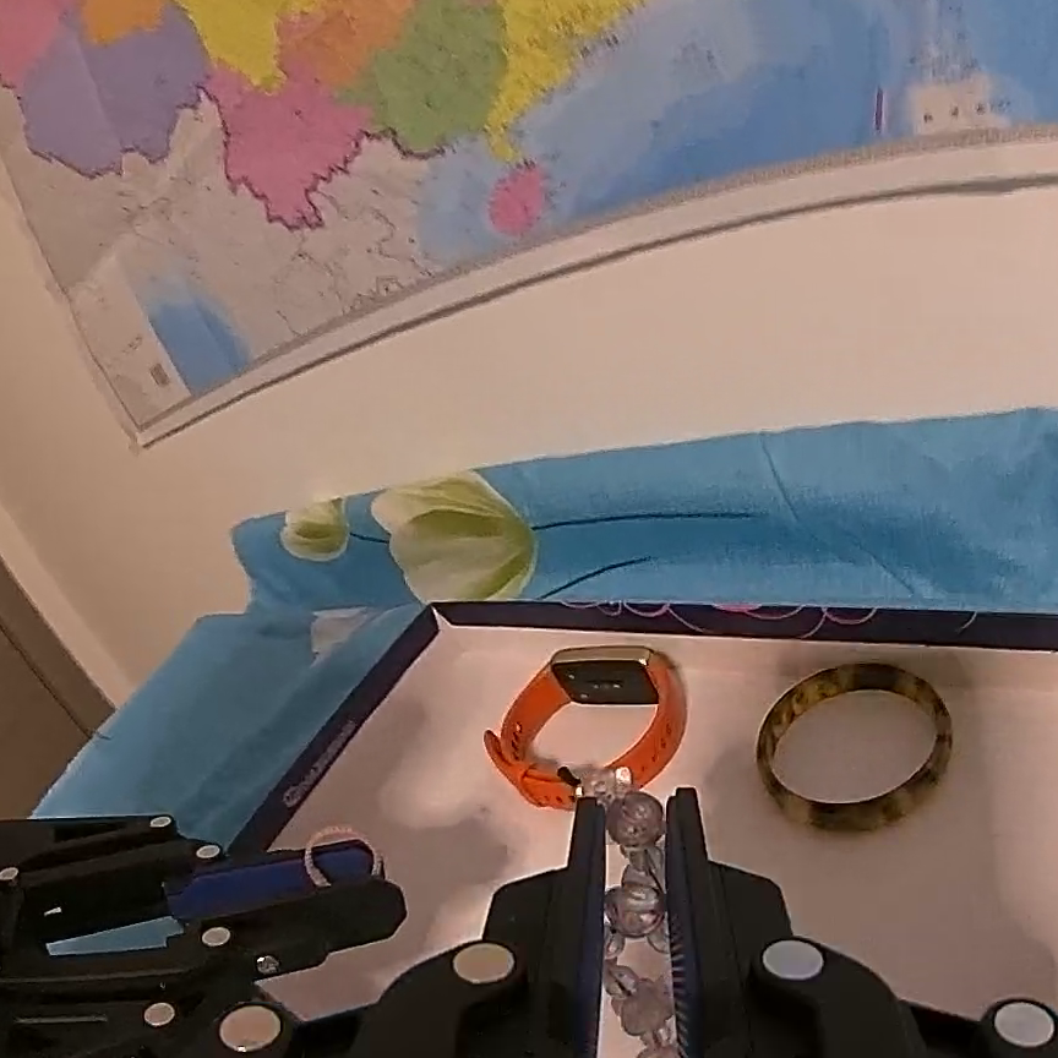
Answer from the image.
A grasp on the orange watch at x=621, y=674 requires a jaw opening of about 6.9cm.
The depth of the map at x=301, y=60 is 26.6cm.
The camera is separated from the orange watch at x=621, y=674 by 27.2cm.
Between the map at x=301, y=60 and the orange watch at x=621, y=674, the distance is 34.1cm.
